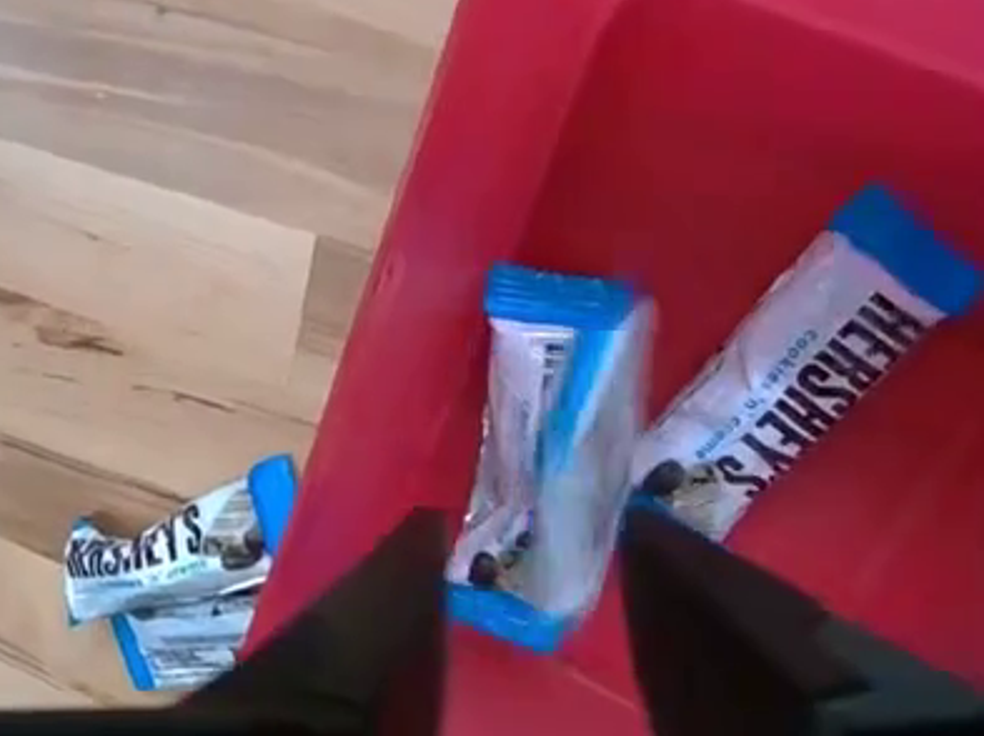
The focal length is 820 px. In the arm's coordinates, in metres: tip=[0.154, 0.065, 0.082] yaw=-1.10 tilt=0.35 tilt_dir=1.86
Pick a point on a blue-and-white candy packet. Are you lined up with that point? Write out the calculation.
Blue-and-white candy packet: pixel (547, 451)
Going straight down, the gripper lands at: (620, 413)
Error right in the image ≈ -0.013 m
Error up in the image ≈ -0.009 m
Image right, in the arm's axes = (cos(yaw), sin(yaw)) = (cos(-1.10), sin(-1.10)) = (0.454, -0.891)
Image up, in the arm's axes = (-sin(yaw), cos(yaw)) = (0.891, 0.454)
Move = error right * image right + error up * image up = -0.013 * (0.454, -0.891) + (-0.009) * (0.891, 0.454) = (-0.014, 0.007) m
Goal = tip + move = (0.154, 0.065) + (-0.014, 0.007) = (0.140, 0.072) m
Distance to move = sqrt((-0.014)^2 + 0.007^2) = 0.016 m
Lined up (within 0.02 m)? 0.016 < 0.02, so yes
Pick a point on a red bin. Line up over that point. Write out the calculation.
Red bin: pixel (955, 426)
Going straight down, the gripper lands at: (620, 413)
Error right in the image ≈ 0.067 m
Error up in the image ≈ -0.008 m
Image right, in the arm's axes = (cos(yaw), sin(yaw)) = (cos(-1.10), sin(-1.10)) = (0.454, -0.891)
Image up, in the arm's axes = (-sin(yaw), cos(yaw)) = (0.891, 0.454)
Move = error right * image right + error up * image up = 0.067 * (0.454, -0.891) + (-0.008) * (0.891, 0.454) = (0.023, -0.063) m
Goal = tip + move = (0.154, 0.065) + (0.023, -0.063) = (0.177, 0.002) m
Distance to move = sqrt(0.023^2 + (-0.063)^2) = 0.067 m
Lined up before moving (within 0.02 m)? 0.067 >= 0.02, so no
